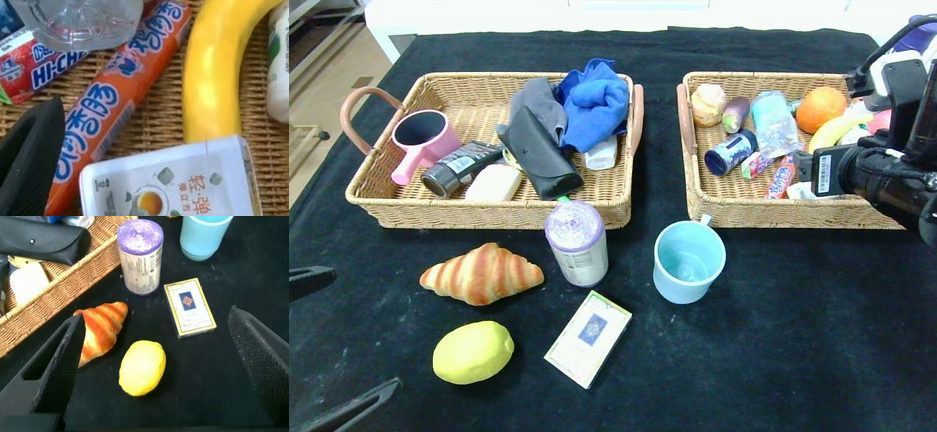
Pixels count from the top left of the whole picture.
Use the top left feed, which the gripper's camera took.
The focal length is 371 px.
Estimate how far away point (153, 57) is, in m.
0.22
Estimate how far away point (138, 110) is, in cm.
23.4
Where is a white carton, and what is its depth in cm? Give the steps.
Location: (169, 195)
Edge pixels: (83, 214), (253, 185)
Size in pixels = √((253 − 83)² + (214 − 185)²) = 172 px
Physical size ≈ 7.9 cm
Depth = focal length × physical size / size in pixels = 371 × 7.9 / 172 = 17.0 cm
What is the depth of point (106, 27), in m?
0.18
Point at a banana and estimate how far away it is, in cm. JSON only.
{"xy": [220, 47], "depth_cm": 21.4}
